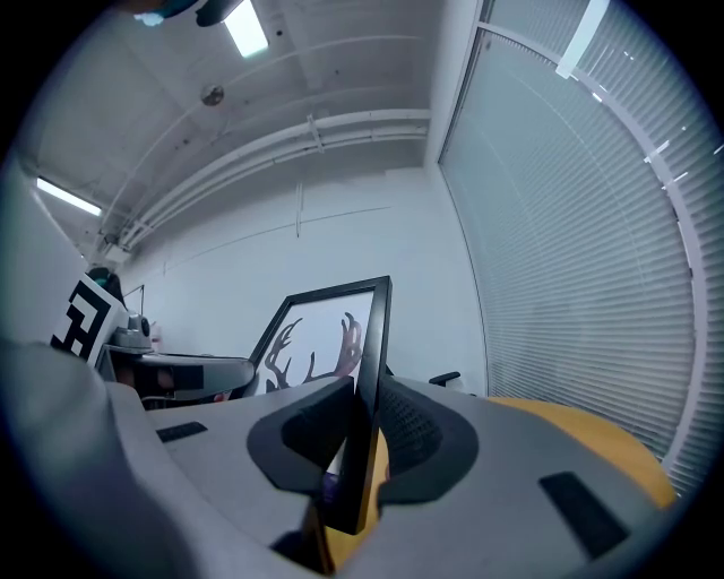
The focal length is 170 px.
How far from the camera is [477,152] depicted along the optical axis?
819 mm

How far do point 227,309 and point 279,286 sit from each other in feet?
2.41

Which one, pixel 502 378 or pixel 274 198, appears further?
pixel 274 198

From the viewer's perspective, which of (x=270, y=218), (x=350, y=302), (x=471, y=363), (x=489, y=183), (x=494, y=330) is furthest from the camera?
(x=270, y=218)

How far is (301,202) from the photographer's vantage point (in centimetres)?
177.6

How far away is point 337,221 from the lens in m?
1.69

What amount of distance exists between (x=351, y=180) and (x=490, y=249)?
5.336 ft

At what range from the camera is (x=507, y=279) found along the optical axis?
0.86 meters

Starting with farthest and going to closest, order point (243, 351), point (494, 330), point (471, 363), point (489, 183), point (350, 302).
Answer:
1. point (243, 351)
2. point (471, 363)
3. point (494, 330)
4. point (489, 183)
5. point (350, 302)

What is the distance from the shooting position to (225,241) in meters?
1.79

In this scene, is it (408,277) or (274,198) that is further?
(274,198)

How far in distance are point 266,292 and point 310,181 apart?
1407 millimetres

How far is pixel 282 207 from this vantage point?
1790 millimetres

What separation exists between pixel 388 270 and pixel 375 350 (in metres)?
1.47

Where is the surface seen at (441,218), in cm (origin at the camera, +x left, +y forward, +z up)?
(-79.8, 160.9, 74.3)

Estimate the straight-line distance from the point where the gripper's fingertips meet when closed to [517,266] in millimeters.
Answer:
1085

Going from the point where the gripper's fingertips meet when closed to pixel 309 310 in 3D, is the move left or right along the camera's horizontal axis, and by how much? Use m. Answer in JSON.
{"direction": "left", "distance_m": 0.051}

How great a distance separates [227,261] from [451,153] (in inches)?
101.87

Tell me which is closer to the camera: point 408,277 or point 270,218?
point 408,277

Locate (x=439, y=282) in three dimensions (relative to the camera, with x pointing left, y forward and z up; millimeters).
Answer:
(-690, 1502, 78)

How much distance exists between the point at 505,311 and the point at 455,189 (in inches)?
42.09

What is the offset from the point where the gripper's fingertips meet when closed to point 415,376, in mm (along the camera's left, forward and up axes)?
(-458, 1279, -700)

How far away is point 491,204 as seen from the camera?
2.839 ft

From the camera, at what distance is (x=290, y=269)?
64.52 inches

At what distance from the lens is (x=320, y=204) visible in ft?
5.74

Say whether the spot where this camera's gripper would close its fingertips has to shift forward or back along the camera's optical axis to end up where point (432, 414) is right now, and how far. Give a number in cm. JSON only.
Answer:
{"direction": "back", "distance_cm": 4.0}

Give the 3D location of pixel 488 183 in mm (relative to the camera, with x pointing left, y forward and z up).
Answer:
(-780, 838, 676)
